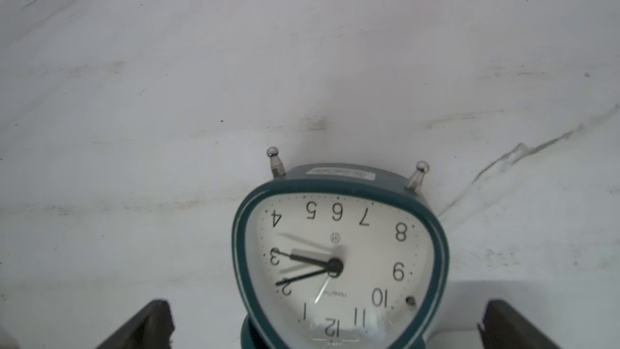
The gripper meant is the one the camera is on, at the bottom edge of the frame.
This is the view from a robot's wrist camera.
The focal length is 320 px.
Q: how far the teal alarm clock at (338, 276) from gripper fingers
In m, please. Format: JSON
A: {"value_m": 0.037}
